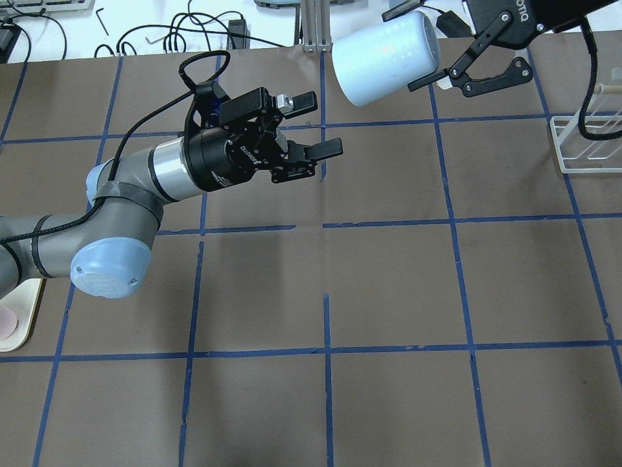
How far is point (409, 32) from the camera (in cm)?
39.9
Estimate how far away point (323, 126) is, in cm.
98.3
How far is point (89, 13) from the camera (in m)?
1.292
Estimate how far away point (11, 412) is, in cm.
77.0
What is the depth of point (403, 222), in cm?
87.7
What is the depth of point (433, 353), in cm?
77.1
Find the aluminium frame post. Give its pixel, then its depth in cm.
(315, 14), 97.2 cm
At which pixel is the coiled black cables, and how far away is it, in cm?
(230, 24), 121.1 cm
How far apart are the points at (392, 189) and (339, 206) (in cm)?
11.2
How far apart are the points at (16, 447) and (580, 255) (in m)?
1.032
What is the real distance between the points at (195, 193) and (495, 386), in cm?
56.9
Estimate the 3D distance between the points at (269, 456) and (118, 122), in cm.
77.4
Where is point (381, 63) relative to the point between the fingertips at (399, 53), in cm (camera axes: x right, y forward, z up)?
-2.0, -1.8, -1.6
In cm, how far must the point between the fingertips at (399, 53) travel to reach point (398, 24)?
3.5
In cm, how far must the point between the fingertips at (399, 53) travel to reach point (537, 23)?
12.0
